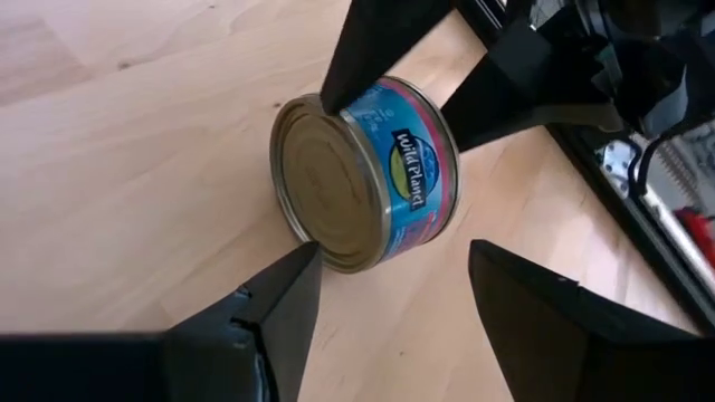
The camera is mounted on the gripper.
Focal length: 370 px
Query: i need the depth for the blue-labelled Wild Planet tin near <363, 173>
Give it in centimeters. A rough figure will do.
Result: 13 centimetres
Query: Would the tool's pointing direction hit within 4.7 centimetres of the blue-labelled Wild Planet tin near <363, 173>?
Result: Yes
